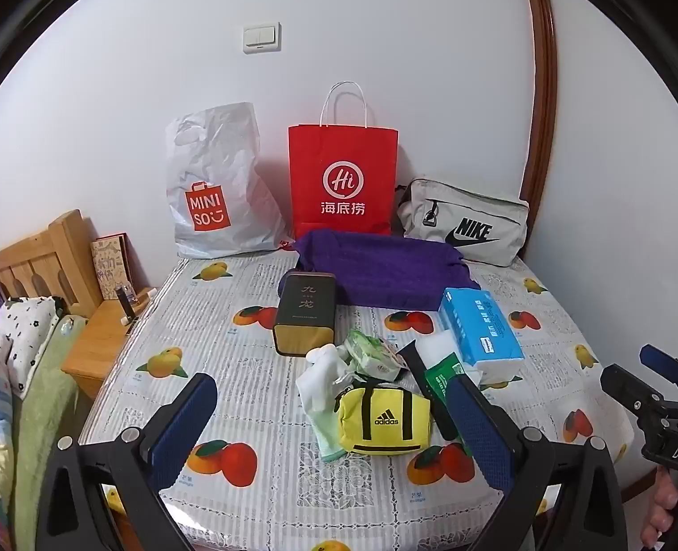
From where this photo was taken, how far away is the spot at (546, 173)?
around 63.2cm
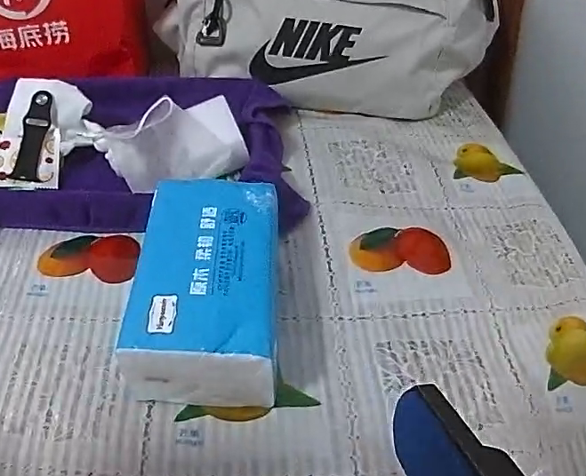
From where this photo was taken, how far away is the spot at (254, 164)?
around 44.3cm
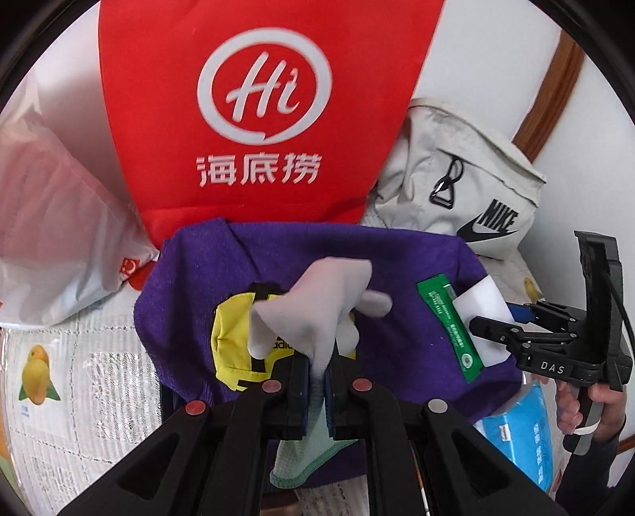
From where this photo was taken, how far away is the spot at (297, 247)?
around 22.4cm
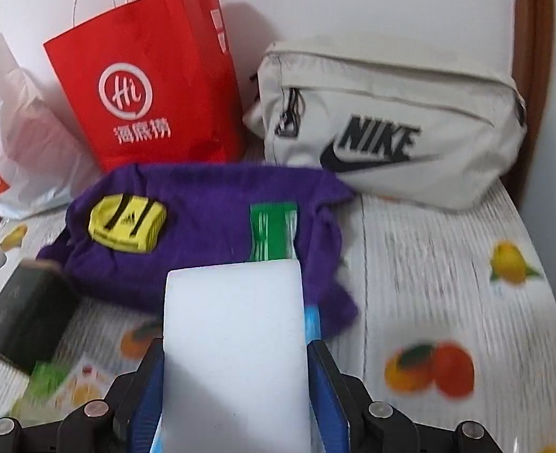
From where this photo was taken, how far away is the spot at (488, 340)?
around 24.1cm
